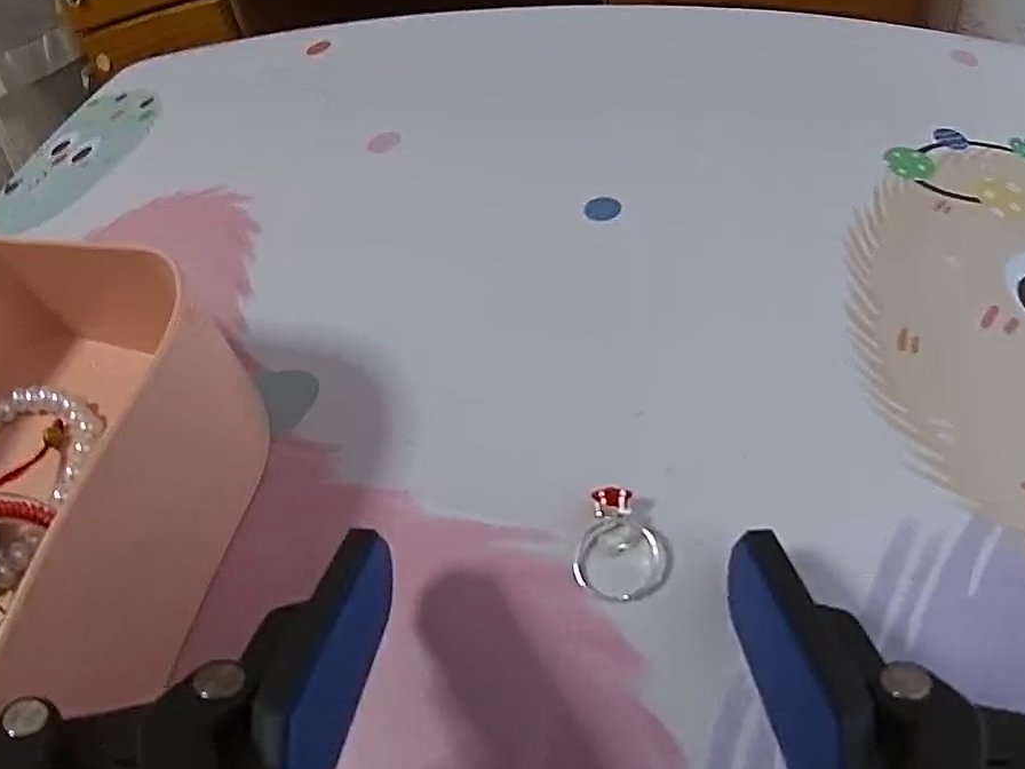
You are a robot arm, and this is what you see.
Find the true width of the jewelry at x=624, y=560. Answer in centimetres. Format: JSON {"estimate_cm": 2}
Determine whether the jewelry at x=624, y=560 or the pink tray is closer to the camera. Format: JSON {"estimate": "jewelry"}
